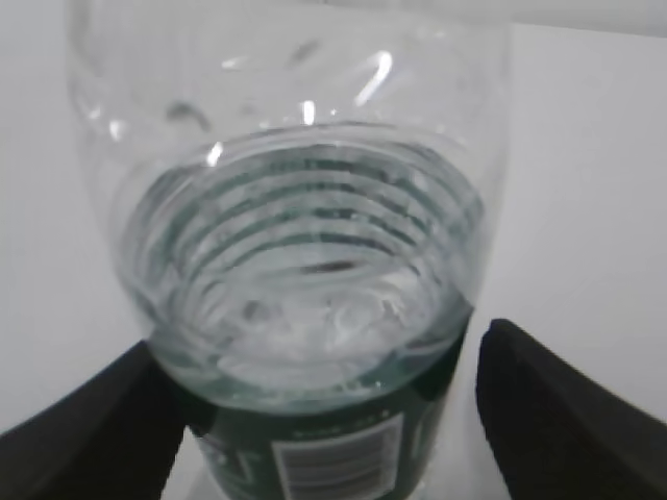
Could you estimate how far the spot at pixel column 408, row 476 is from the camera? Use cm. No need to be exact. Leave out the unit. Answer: 10
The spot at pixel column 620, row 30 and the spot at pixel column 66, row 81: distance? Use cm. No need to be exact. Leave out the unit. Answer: 39
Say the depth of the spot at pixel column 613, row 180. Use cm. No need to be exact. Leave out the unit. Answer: 24
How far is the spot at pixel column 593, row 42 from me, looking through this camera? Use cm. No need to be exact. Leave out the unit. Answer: 35
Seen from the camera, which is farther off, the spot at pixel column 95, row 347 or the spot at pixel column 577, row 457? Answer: spot at pixel column 95, row 347
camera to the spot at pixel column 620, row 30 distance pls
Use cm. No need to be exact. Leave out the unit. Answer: 38
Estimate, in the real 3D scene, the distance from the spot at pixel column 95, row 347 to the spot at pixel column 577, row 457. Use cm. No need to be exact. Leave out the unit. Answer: 16
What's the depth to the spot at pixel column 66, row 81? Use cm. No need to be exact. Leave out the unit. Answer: 33
